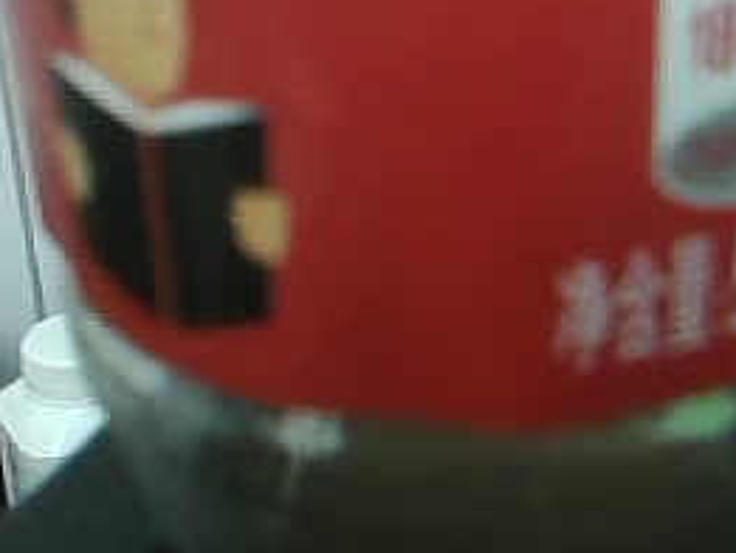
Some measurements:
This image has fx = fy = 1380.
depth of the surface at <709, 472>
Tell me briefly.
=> Maybe 7.2 centimeters.
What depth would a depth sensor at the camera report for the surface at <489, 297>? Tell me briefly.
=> Depth: 6.2 centimeters.
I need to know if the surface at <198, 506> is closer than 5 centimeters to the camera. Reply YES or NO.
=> NO
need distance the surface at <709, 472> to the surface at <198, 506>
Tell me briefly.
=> Somewhere around 2.7 centimeters.
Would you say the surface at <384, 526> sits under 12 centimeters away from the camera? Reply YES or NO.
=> YES
